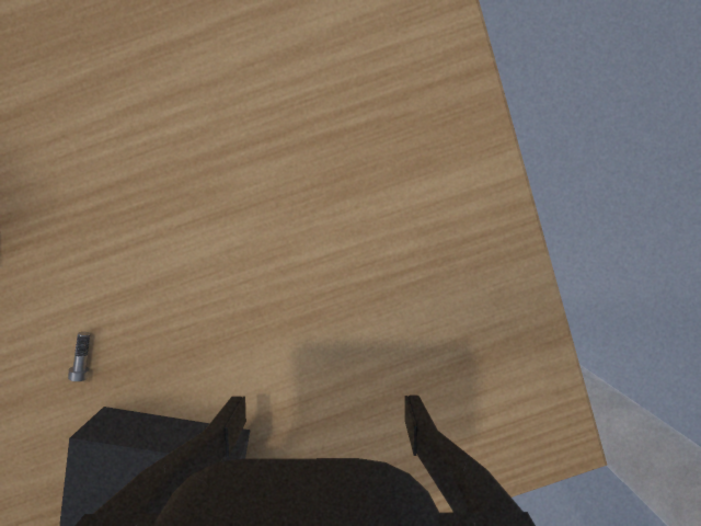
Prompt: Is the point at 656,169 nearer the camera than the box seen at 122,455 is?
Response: No.

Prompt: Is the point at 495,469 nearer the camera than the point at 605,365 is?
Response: Yes.

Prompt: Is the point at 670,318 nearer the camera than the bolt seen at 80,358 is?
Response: No.

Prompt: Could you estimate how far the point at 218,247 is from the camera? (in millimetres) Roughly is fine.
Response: 192

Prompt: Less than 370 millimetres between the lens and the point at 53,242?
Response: Yes.

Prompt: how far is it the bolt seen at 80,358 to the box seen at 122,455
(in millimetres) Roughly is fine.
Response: 46

